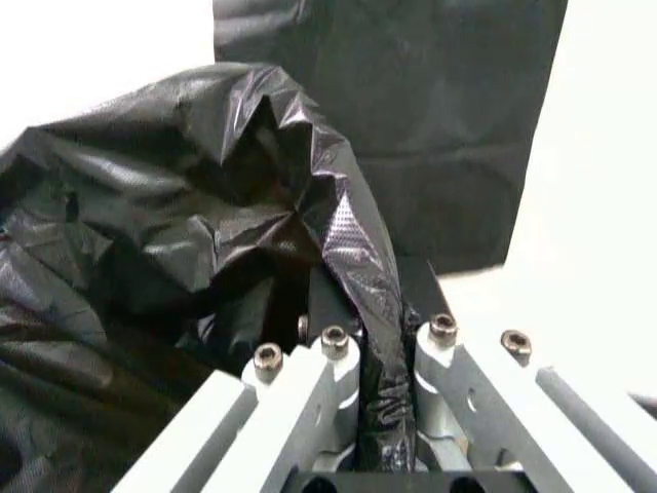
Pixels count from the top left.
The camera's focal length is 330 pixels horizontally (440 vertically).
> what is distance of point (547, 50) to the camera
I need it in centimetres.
28.0 cm
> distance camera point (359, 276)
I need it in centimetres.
10.3 cm
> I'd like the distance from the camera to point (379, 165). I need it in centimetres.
32.4 cm
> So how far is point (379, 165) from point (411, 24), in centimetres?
9.5 cm
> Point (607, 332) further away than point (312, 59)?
yes
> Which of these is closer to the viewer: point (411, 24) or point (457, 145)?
point (411, 24)
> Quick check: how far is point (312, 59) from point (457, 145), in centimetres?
14.7 cm
